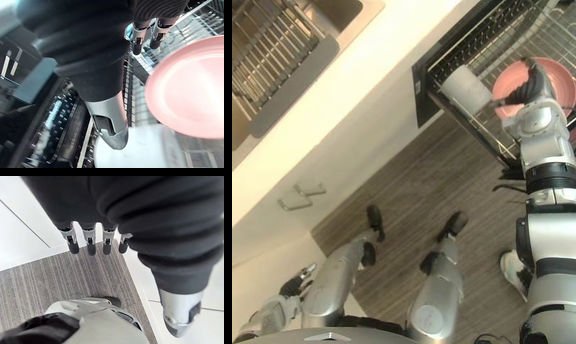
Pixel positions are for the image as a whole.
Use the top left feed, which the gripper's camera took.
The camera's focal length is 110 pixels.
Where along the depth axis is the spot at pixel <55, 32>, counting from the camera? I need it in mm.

approx. 41 mm

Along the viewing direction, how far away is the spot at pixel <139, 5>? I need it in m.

approx. 0.070 m

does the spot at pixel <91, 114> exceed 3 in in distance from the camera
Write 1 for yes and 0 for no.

0

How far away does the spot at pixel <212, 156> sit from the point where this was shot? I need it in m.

approx. 0.155 m

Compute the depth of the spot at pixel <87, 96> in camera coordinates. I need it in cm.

approx. 5.2 cm

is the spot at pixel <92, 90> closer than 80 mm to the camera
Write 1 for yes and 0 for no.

1

